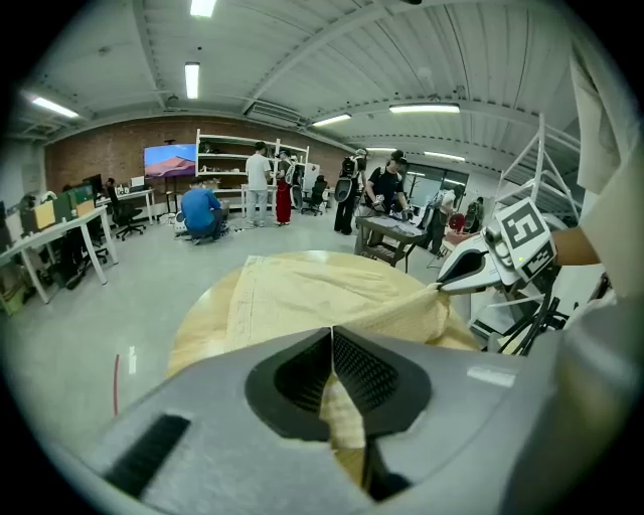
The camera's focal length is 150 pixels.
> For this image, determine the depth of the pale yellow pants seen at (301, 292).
0.3 metres
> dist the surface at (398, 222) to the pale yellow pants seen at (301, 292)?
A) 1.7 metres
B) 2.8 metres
A) 1.7 metres
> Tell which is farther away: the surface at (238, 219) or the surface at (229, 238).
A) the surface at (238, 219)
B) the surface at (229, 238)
A) the surface at (238, 219)
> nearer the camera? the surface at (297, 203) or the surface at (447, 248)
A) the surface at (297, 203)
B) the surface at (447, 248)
B) the surface at (447, 248)
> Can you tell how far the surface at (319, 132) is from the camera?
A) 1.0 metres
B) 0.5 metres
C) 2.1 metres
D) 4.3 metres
D) 4.3 metres
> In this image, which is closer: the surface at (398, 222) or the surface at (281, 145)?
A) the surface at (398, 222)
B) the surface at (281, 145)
A) the surface at (398, 222)
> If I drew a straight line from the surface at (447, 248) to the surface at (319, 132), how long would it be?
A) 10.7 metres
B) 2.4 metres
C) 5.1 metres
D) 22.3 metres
C) 5.1 metres
